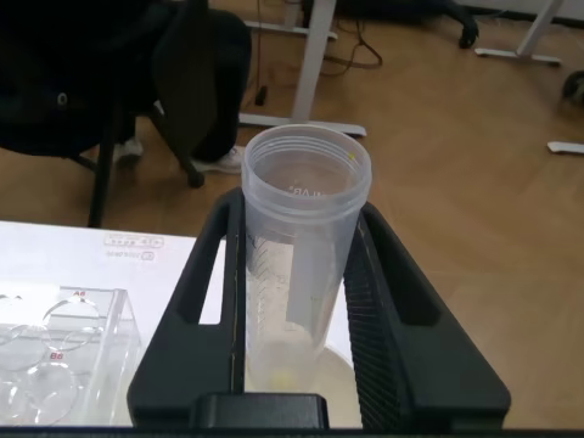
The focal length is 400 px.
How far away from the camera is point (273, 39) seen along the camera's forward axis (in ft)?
7.258

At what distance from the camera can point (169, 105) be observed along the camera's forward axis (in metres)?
0.826

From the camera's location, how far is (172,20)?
783 millimetres

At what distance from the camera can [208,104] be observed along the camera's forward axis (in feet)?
3.252

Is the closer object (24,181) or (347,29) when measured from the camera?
(24,181)

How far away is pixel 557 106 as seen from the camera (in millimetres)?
2167

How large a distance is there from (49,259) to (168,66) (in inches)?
23.39

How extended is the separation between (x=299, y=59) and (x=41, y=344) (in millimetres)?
2123

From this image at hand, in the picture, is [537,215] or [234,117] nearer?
[234,117]

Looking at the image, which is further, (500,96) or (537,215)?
(500,96)

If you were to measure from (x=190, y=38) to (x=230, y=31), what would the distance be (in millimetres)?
203

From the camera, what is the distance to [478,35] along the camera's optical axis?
96.17 inches

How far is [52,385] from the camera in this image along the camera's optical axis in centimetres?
18.7

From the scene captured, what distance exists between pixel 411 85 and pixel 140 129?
1381mm

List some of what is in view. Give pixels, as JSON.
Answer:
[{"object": "tube", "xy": [301, 268]}]

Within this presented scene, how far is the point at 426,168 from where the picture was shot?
1.638 metres

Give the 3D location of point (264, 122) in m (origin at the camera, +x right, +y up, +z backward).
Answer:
(-0.114, 0.395, -1.619)

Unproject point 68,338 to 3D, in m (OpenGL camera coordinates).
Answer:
(-0.118, -0.064, -0.199)
